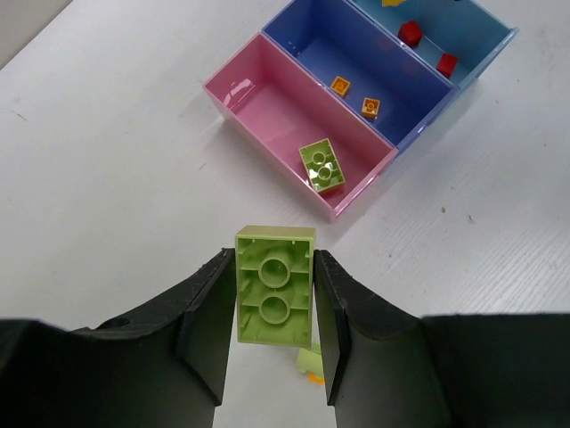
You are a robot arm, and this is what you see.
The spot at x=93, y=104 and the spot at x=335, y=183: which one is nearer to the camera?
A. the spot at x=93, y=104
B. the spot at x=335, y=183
B

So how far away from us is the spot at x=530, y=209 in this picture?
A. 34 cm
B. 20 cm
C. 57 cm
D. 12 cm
A

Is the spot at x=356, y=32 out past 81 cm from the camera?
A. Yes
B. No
B

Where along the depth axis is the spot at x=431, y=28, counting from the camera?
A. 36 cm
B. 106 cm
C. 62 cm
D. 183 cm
A

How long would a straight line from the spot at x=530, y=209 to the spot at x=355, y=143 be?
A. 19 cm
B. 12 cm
A

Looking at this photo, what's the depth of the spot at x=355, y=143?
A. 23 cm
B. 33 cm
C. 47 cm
B

